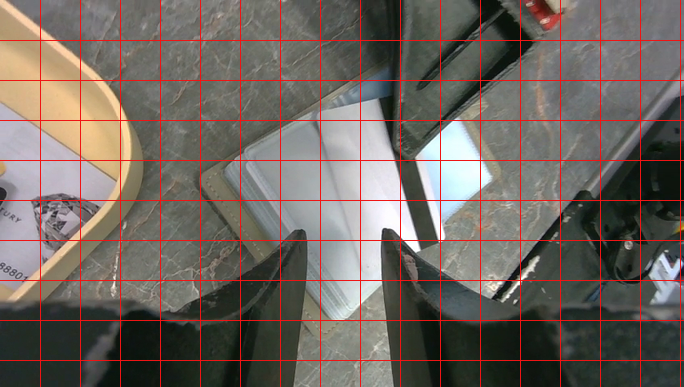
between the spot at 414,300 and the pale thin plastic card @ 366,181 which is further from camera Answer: The pale thin plastic card @ 366,181.
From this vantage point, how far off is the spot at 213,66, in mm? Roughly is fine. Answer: 175 mm.
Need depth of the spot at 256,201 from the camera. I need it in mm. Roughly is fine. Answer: 166 mm.
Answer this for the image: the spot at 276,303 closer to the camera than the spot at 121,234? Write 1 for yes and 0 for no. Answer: 1
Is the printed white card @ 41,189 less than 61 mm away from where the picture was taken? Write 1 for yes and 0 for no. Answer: 0
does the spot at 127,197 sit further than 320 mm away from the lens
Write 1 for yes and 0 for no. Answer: 0
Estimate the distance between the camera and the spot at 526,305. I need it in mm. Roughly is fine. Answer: 240 mm.
